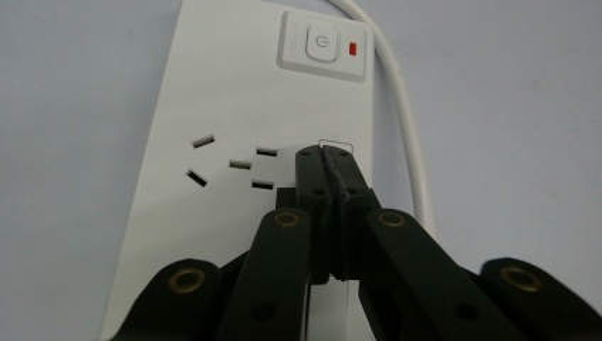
From the viewpoint of this photo, the switch seen at (321, 41) is 13 centimetres away.
The camera's distance to the small red light seen at (354, 47) comes out to 13 centimetres.
